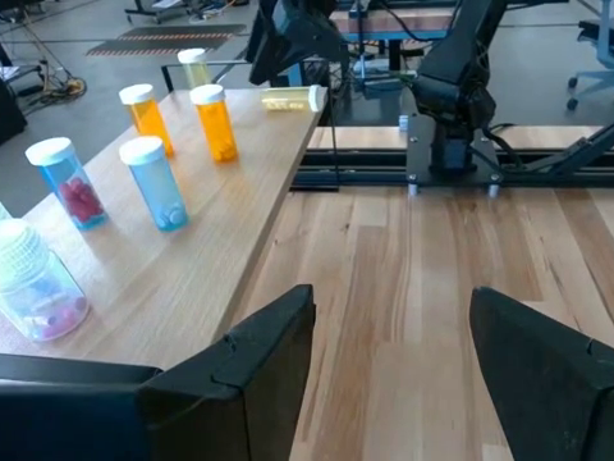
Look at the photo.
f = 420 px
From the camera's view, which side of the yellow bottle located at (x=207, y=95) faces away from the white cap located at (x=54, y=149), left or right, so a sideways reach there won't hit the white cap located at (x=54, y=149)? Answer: right
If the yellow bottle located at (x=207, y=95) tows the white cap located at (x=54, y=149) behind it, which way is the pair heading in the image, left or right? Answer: right
